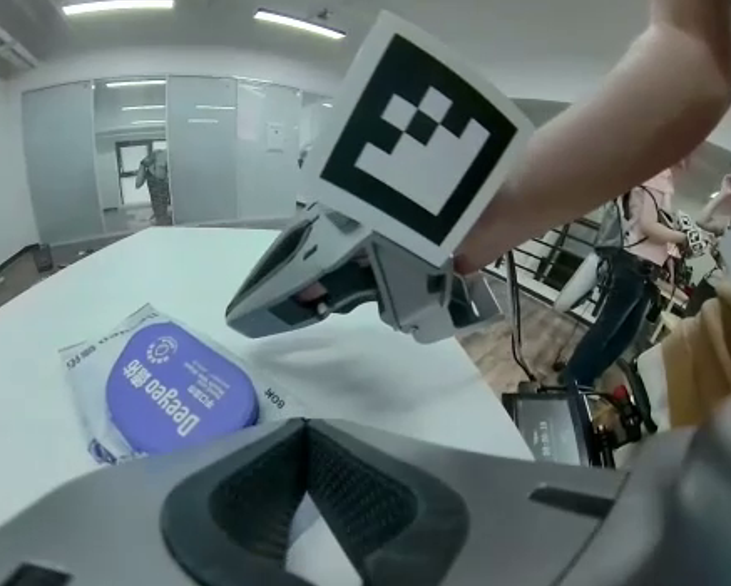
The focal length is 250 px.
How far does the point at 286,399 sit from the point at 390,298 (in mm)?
90

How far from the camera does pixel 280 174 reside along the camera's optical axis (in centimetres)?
401.2

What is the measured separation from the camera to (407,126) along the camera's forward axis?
72 mm

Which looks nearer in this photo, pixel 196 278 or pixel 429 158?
pixel 429 158

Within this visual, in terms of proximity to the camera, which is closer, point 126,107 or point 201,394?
point 201,394

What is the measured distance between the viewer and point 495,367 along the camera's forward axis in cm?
157.1

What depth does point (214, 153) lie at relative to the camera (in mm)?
3150

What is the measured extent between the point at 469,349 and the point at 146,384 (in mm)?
1825

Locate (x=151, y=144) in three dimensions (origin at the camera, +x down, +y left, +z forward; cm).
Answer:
(-228.4, 300.7, 254.8)

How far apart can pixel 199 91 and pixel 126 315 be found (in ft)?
14.450

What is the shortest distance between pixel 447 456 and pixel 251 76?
485.9 cm

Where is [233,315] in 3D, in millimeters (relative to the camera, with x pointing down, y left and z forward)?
(14, 83, 144)

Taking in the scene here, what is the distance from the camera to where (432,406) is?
18.8cm

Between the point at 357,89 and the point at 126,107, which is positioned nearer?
the point at 357,89

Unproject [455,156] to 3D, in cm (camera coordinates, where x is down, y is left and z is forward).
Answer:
(-4.4, -3.1, 7.8)

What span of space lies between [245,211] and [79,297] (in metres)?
4.242

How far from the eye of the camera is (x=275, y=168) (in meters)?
3.895

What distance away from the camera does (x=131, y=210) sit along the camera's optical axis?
105.48 inches

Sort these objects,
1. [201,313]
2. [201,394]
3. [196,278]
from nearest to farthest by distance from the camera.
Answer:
1. [201,394]
2. [201,313]
3. [196,278]

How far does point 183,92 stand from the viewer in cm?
246.9

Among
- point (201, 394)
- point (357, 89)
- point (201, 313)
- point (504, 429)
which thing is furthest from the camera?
point (201, 313)

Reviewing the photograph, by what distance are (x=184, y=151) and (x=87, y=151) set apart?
1452 mm

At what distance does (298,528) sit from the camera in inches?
3.83
